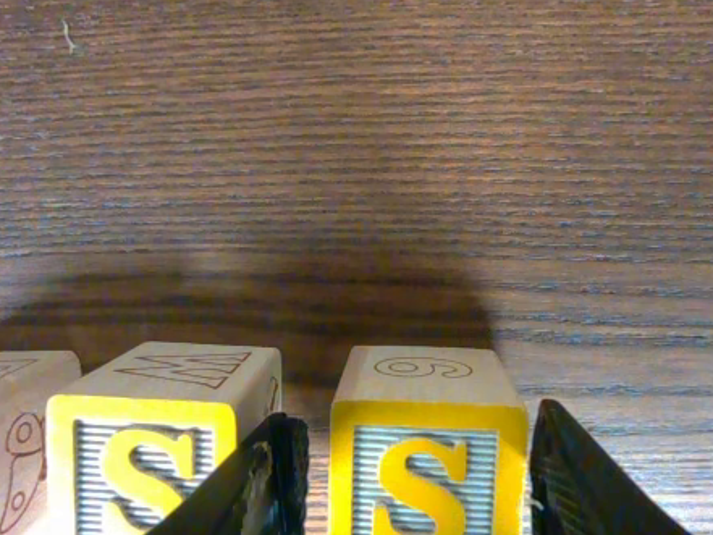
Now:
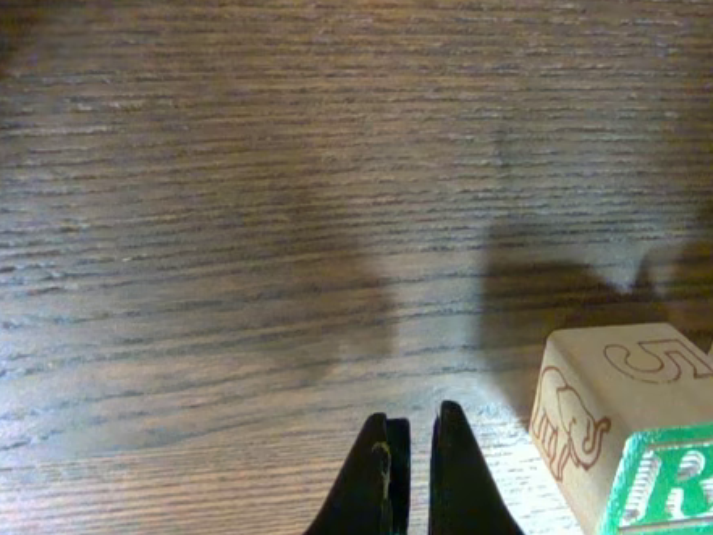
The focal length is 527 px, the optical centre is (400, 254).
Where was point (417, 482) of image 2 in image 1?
out of view
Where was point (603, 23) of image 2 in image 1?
out of view
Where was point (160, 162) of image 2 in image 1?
out of view
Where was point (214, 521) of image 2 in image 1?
out of view
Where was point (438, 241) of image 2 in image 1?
out of view
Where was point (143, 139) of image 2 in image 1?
out of view
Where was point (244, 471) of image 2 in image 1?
out of view
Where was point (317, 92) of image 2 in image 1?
out of view
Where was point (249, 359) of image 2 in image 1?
out of view
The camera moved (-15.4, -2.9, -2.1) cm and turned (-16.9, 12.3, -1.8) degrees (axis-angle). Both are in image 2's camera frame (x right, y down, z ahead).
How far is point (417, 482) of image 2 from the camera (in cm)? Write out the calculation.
Match in image 1: out of view, so can't triangulate
Depth ≈ 12.4 cm
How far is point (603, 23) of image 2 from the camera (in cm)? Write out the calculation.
Match in image 1: out of view, so can't triangulate
Depth ≈ 8.8 cm
